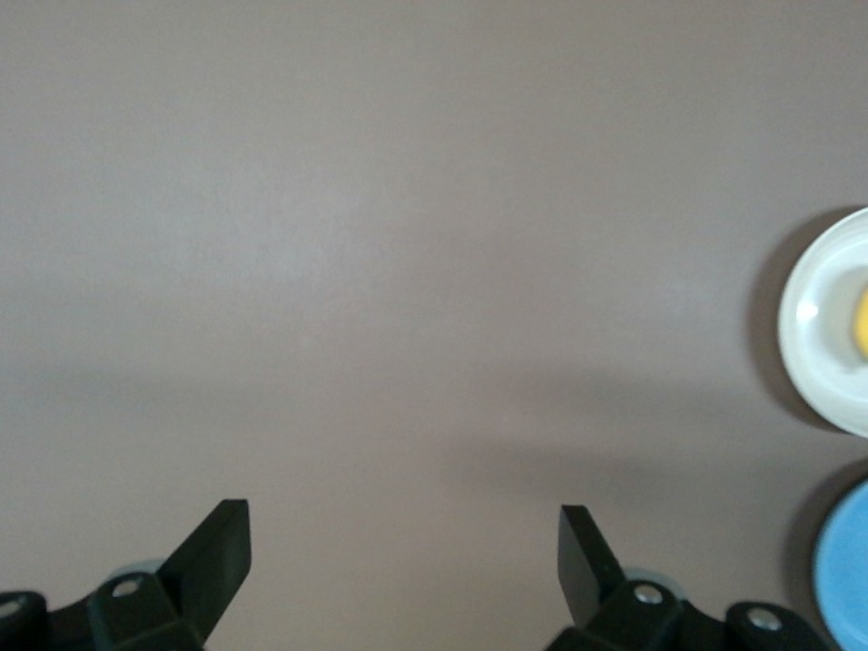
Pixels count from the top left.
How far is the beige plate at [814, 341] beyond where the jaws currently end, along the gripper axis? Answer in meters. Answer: 0.284
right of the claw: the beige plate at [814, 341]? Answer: Yep.
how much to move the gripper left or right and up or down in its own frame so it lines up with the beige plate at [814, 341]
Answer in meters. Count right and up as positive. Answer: (0.330, 0.029)
